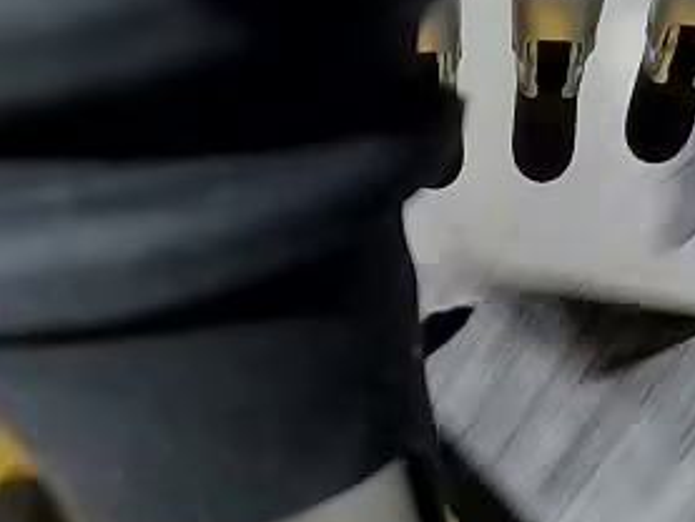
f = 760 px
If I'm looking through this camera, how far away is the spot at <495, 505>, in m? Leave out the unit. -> 0.66
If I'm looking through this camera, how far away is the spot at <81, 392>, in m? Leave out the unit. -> 0.06
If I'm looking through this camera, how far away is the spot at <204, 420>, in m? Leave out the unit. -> 0.07
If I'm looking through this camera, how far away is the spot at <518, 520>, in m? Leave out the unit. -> 0.64
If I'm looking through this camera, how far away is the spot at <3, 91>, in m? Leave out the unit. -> 0.05
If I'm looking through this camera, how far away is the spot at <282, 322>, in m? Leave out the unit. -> 0.06
